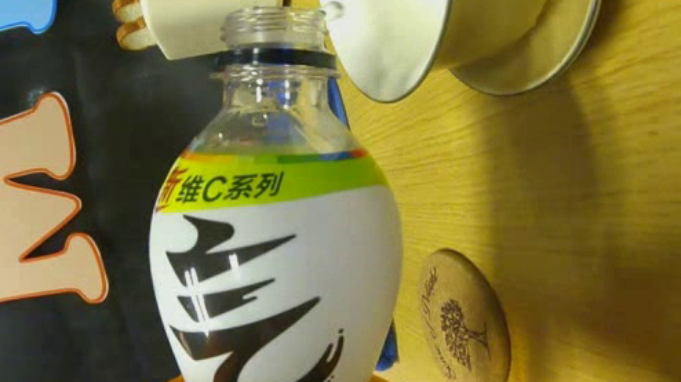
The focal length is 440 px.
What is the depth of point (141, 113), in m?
0.666
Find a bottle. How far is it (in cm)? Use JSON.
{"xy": [275, 226], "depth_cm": 7.6}
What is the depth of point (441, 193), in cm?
20.4
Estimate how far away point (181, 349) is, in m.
0.088
